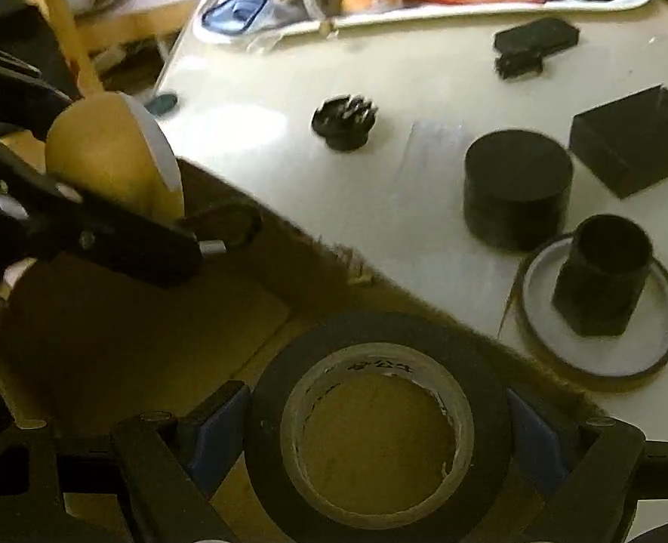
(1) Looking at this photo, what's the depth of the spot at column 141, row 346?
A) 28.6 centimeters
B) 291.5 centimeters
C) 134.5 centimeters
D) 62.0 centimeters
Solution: A) 28.6 centimeters
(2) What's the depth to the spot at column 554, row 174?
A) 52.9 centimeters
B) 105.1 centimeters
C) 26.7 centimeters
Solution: C) 26.7 centimeters
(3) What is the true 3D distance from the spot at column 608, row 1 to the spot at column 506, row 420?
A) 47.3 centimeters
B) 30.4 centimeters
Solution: A) 47.3 centimeters
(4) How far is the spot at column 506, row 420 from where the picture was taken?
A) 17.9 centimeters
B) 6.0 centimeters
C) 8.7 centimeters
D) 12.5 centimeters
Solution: D) 12.5 centimeters
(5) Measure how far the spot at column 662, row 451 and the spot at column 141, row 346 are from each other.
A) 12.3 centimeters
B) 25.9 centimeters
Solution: B) 25.9 centimeters
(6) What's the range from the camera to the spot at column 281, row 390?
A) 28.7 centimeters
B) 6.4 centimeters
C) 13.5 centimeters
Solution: C) 13.5 centimeters
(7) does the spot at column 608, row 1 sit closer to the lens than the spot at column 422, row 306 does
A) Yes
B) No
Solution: B) No
